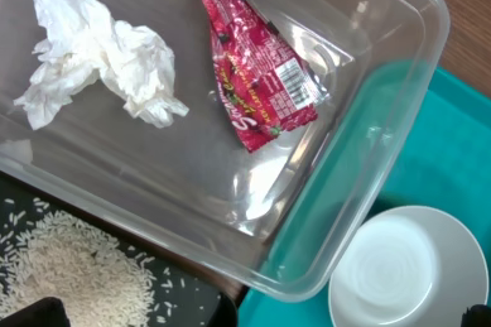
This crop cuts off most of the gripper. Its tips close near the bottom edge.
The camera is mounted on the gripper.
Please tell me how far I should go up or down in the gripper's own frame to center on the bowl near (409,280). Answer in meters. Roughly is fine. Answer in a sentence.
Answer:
For the arm to point straight at the bowl near (409,280), its up/down shift in the gripper's own frame is 0.15 m down.
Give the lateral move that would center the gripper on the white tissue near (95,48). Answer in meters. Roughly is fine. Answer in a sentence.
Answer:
To line the gripper up with the white tissue near (95,48), it needs to move 0.10 m to the left.
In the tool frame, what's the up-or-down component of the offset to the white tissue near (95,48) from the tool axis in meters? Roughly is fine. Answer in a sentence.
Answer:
Looking through the wrist camera, the vertical separation between the gripper's forward line and the white tissue near (95,48) is 0.03 m up.
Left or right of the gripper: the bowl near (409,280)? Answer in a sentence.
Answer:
Relative to the gripper, the bowl near (409,280) is on the right.
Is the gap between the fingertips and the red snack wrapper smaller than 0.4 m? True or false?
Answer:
True
